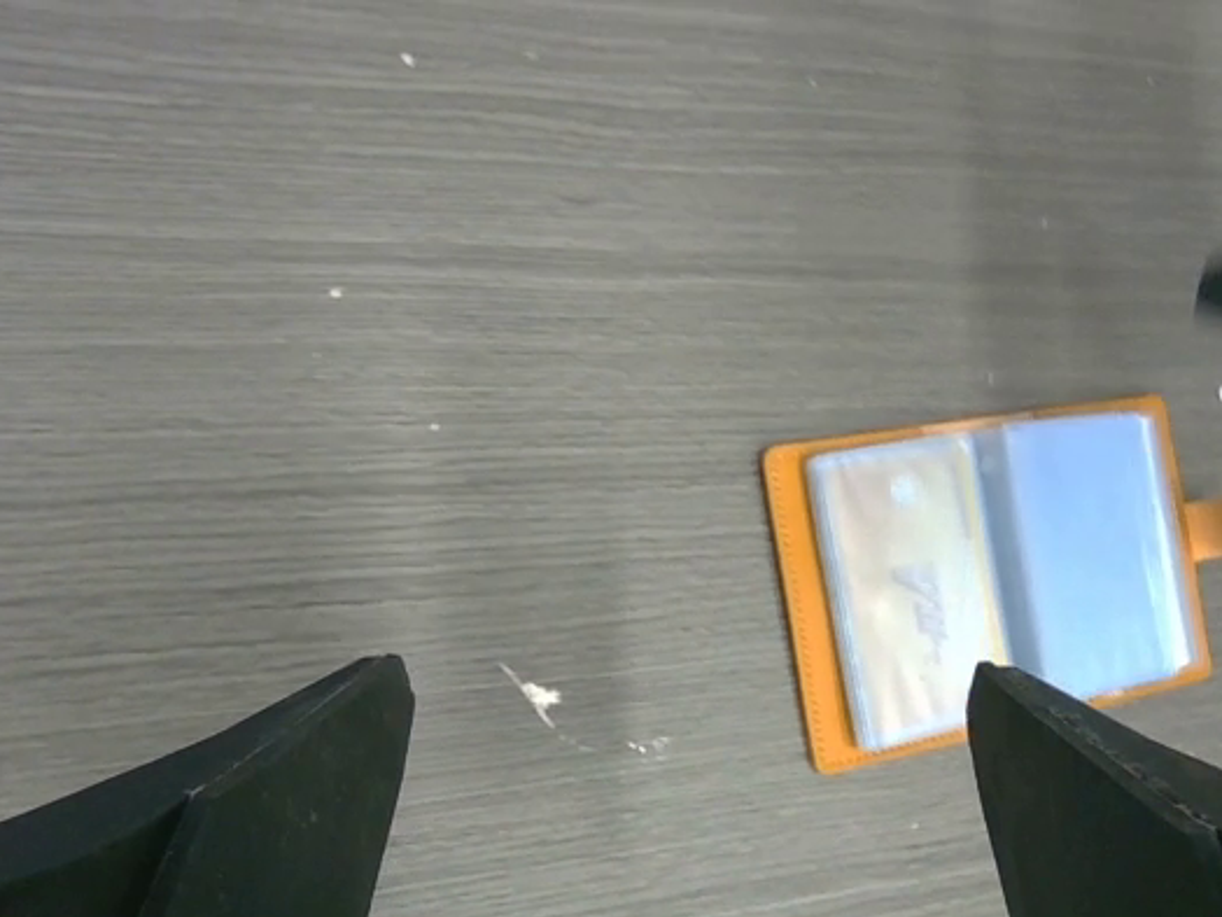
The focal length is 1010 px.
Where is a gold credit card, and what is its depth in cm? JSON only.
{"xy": [899, 519], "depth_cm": 32.1}
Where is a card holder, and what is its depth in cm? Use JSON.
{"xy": [989, 537], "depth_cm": 33.0}
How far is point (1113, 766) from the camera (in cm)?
10.0
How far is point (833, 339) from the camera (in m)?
0.328
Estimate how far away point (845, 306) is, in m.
0.330
